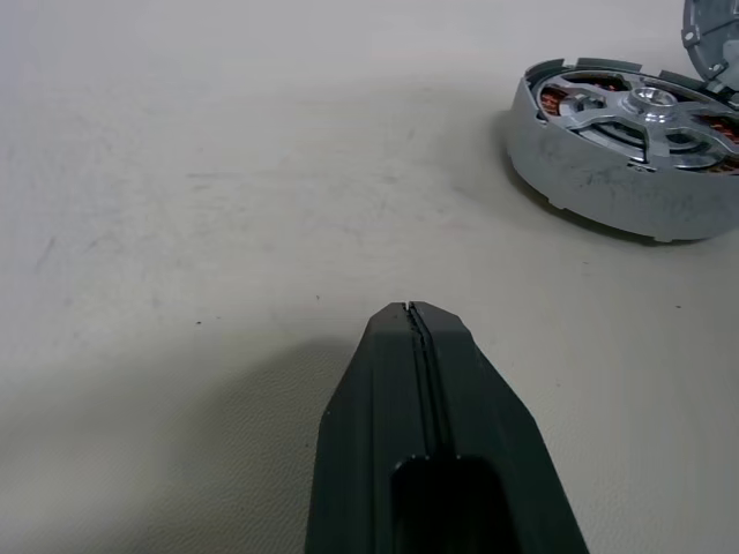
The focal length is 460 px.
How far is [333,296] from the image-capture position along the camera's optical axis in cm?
13.0

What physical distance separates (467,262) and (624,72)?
0.404 feet

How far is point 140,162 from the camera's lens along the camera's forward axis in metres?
0.17

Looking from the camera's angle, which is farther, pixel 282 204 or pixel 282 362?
pixel 282 204

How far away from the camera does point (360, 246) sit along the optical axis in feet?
0.48

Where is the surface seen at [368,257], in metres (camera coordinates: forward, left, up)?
(0.142, 0.000, 0.006)

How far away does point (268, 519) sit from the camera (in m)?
0.09

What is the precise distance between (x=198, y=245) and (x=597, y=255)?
0.13m

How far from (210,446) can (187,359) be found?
24mm

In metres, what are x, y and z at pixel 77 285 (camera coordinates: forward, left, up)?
(0.126, 0.080, -0.003)

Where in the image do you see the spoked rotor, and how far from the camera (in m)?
(646,111), 0.166 m

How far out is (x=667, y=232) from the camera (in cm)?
15.7

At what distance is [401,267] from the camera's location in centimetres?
14.1

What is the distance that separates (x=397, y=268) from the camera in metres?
0.14

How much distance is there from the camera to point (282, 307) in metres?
0.12

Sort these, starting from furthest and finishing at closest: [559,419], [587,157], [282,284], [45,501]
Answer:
[587,157], [282,284], [559,419], [45,501]

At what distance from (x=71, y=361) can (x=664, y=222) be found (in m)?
0.18

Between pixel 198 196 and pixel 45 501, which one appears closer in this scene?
pixel 45 501
